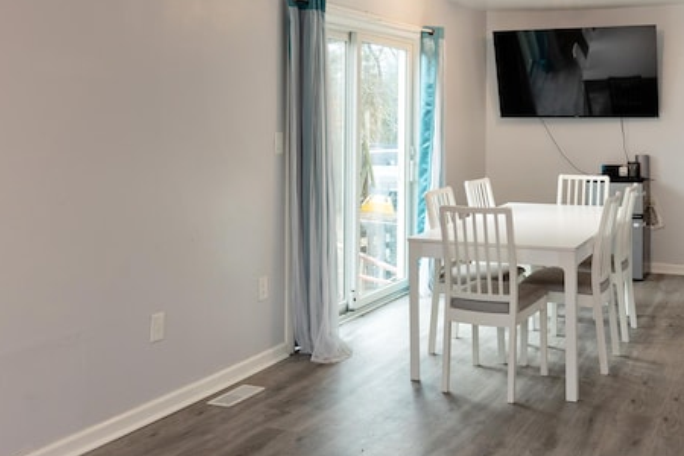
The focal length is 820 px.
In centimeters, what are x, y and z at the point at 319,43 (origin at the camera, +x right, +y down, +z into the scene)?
(-12, -106, 477)

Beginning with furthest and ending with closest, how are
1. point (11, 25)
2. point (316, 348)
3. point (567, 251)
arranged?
point (316, 348), point (567, 251), point (11, 25)

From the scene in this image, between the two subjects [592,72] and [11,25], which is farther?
[592,72]

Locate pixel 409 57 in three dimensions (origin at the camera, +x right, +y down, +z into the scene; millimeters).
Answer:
(528, -1330, 6406)

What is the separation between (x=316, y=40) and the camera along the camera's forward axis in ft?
15.6

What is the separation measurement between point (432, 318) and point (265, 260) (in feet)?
3.32

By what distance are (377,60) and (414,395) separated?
2.85 m

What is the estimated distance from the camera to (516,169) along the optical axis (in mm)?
7822

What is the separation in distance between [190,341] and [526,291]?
5.67ft

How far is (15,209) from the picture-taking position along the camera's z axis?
10.3ft

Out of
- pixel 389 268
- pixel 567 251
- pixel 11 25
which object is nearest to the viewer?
pixel 11 25

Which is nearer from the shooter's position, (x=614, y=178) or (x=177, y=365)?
(x=177, y=365)

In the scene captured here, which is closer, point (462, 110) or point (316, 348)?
point (316, 348)

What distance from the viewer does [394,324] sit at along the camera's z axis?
5.56m

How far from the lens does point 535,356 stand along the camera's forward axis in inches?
186

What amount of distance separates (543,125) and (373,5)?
8.83 ft

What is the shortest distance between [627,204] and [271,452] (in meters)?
2.71

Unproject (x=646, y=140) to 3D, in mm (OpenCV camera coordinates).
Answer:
(2769, -796, 7334)

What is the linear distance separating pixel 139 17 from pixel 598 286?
262 cm

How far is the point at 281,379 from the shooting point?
4398 millimetres

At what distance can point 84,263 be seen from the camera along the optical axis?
3446 mm

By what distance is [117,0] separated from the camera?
3567mm

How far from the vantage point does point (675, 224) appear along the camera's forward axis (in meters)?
7.29
